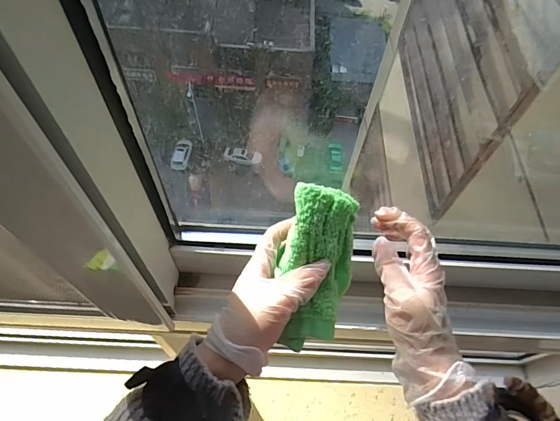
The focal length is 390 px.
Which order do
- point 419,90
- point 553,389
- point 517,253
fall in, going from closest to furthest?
point 517,253 → point 553,389 → point 419,90

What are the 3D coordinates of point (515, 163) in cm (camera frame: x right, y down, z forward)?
(73.0, -14.5, 121.7)

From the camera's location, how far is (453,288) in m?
0.830

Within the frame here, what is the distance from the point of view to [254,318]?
0.993 ft

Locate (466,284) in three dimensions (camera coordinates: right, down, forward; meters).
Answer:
(0.380, 0.151, 0.799)

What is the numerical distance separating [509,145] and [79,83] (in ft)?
4.304

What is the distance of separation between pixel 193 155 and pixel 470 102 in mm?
1545

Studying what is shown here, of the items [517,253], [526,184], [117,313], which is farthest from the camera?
[526,184]

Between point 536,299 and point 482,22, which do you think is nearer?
point 536,299

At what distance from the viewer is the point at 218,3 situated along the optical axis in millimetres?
228

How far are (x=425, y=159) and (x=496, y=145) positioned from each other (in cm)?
59.2

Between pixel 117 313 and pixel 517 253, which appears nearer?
pixel 117 313

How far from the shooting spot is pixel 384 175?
256.8 centimetres

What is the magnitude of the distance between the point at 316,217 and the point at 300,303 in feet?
0.233

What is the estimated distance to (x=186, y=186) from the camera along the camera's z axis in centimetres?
38.9

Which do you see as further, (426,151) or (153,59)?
(426,151)

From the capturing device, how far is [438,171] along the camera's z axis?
178.0 centimetres

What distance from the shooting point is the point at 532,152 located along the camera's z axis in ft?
3.685

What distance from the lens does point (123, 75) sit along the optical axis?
0.272 meters

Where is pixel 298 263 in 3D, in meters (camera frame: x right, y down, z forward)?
(0.016, 0.045, 0.331)

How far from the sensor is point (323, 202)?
329mm

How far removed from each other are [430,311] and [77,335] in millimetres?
885

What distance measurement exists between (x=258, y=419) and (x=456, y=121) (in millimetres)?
1442
